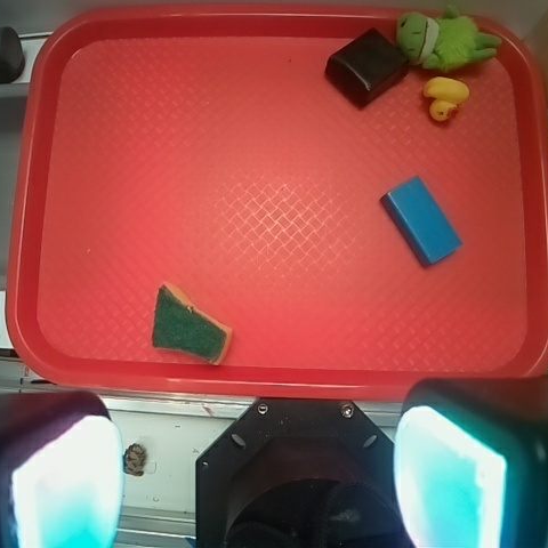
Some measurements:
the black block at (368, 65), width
Approx. 5.4 centimetres.
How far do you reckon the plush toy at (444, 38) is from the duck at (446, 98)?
Approx. 4.8 centimetres.
